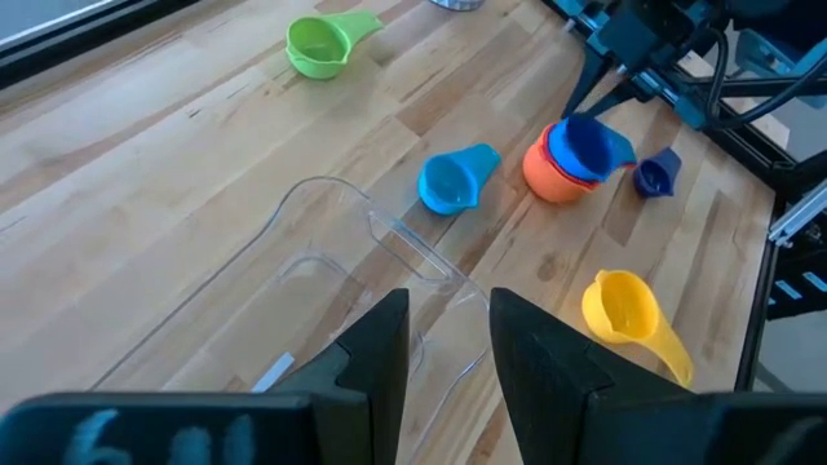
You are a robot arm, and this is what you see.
> After swapping the positions of the cyan cup seen at (455,175) and the green cup seen at (323,36) in an editor, which side of the cyan cup seen at (455,175) is the green cup seen at (323,36) on, right or left?
1: right
2: left
1
> Suppose a caption reads 'the green cup seen at (323,36) appears on the right side of the yellow measuring cup seen at (624,317)'. Is the caption correct?
1: no
2: yes
1
> If the arm jogs its gripper a bit to the right in the camera image, does that move it away from or toward the yellow measuring cup seen at (624,317)?
1: away from
2: toward
2
> Viewed upside down, would the green cup seen at (323,36) look higher in the photo than the cyan cup seen at (455,175)?
1: yes
2: no
2
